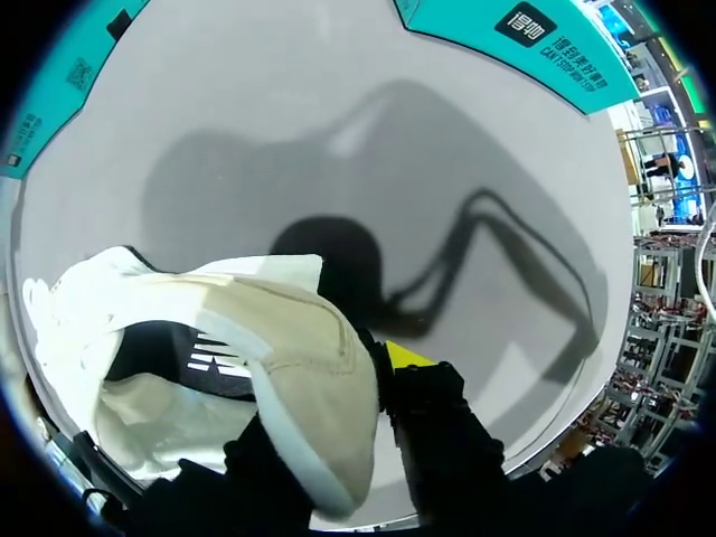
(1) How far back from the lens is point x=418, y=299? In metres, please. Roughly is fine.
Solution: 0.16
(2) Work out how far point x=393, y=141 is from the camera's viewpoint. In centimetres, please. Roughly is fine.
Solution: 15
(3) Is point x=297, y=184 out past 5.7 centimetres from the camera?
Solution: Yes.
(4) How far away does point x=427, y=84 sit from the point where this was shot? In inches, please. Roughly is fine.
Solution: 6
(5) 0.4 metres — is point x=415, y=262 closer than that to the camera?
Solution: Yes.
